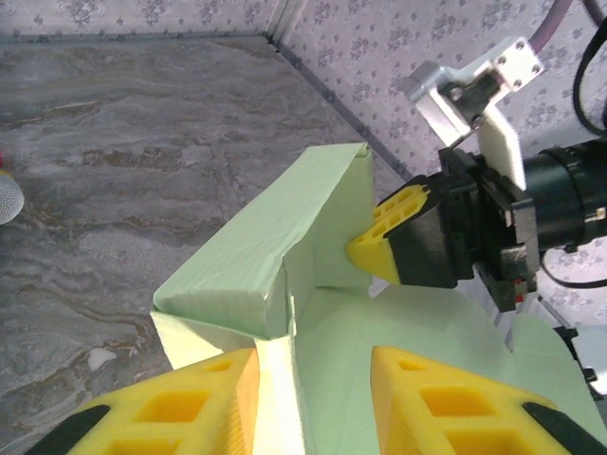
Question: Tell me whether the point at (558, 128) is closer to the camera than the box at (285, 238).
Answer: No

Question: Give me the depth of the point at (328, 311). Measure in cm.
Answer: That's 25.0 centimeters.

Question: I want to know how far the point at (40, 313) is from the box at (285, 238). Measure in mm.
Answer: 320 millimeters or so.

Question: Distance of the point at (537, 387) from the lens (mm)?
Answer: Somewhere near 224 millimeters.

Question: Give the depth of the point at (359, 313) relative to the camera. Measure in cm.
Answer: I'd estimate 25.0 centimeters.

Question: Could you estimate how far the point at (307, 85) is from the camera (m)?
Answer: About 0.778 meters from the camera.

